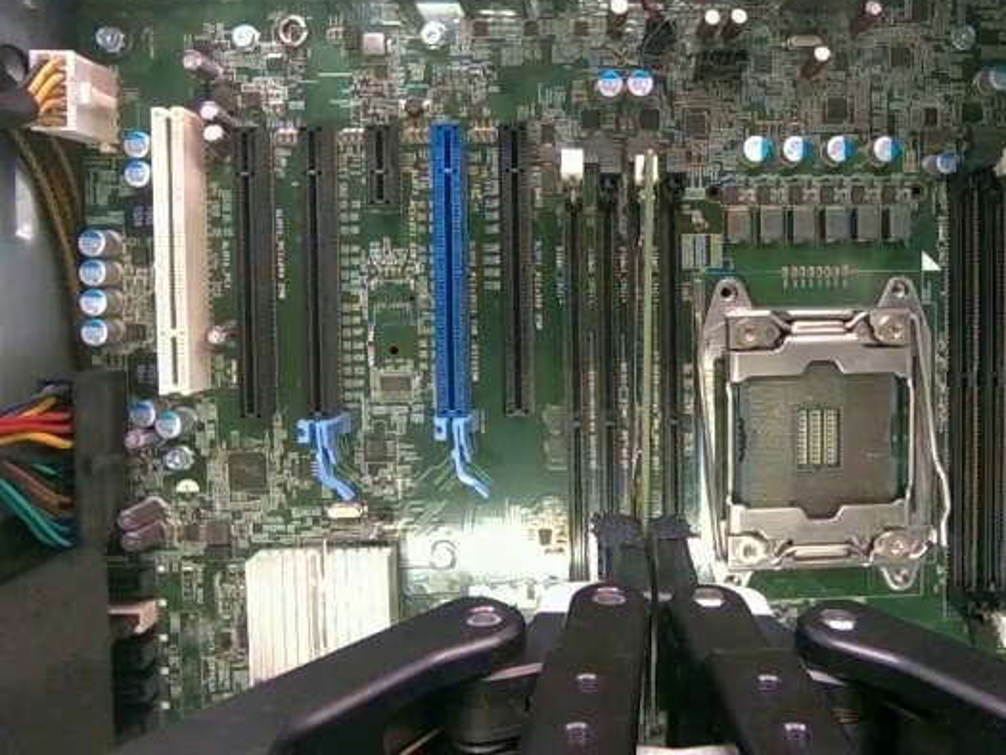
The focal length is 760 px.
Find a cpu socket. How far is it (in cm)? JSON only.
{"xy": [824, 476], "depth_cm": 24.3}
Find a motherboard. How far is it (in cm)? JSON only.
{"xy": [518, 271], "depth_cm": 23.3}
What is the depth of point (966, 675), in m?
0.09
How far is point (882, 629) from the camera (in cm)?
9.9
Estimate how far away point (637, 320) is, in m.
0.24
